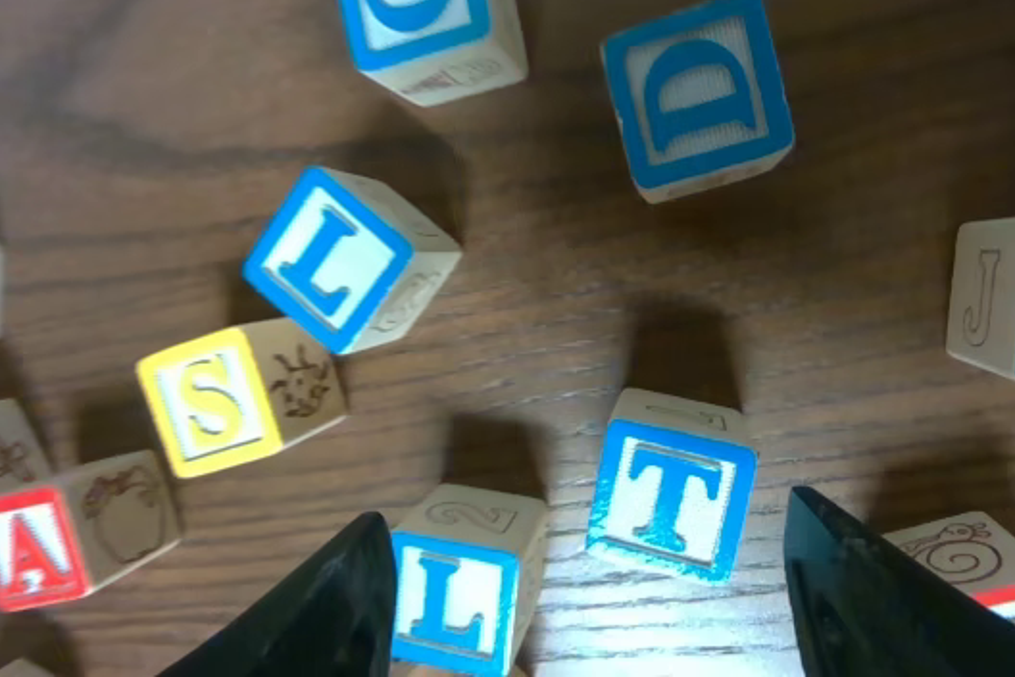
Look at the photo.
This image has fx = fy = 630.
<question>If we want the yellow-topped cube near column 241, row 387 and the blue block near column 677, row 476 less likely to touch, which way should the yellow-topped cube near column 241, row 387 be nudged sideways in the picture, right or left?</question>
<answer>left</answer>
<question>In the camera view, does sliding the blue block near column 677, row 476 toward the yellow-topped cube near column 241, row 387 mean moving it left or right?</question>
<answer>left</answer>
